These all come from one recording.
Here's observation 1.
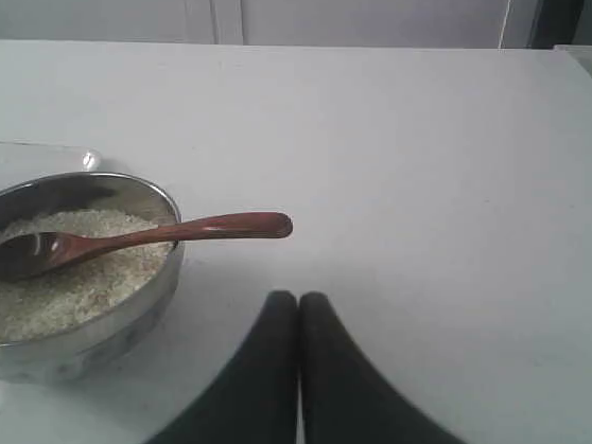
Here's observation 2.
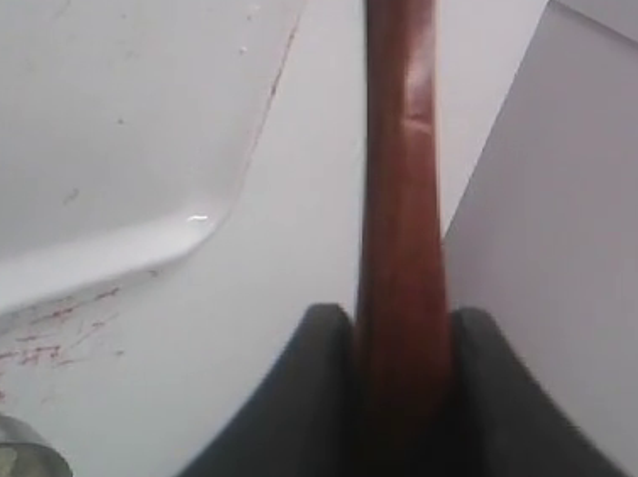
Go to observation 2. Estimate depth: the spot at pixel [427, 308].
roughly 10.2 centimeters
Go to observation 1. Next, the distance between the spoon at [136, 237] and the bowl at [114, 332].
roughly 5.4 centimeters
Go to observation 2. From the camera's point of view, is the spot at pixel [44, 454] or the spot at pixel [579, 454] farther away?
the spot at pixel [44, 454]
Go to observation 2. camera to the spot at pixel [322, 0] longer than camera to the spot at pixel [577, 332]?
no
